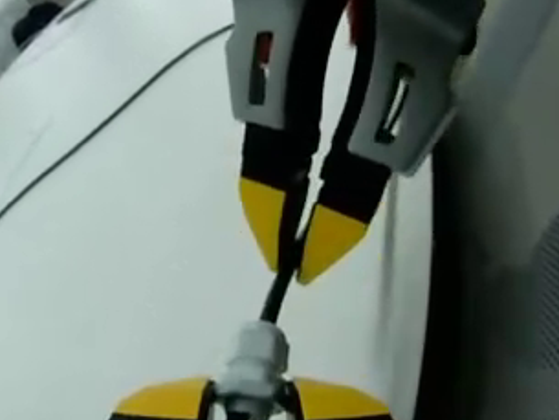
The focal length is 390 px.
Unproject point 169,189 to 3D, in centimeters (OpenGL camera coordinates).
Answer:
(-10.3, 1.9, -35.4)

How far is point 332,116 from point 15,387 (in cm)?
39.2

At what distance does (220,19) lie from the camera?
0.55 m

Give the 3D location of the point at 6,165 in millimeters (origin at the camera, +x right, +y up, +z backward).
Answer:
(-455, 74, -532)

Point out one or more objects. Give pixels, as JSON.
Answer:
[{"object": "white cable gland", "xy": [255, 369]}, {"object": "thin black cable", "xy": [279, 294]}]

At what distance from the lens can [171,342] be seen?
0.26m

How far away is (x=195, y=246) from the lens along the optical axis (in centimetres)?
30.5

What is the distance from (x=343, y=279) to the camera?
0.821 feet

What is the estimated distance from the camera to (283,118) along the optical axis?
13.3 centimetres

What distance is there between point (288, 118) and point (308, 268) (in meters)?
0.06

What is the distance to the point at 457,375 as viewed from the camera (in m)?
0.21

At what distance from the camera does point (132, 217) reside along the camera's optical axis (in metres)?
0.35

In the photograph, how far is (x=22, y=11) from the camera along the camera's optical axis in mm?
1310

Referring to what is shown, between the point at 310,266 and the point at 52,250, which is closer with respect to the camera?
the point at 310,266

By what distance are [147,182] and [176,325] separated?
16.3 cm

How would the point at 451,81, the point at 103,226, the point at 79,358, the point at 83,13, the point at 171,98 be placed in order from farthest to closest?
1. the point at 83,13
2. the point at 171,98
3. the point at 103,226
4. the point at 79,358
5. the point at 451,81

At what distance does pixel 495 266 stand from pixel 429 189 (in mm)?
78

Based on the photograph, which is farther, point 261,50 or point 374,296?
point 374,296
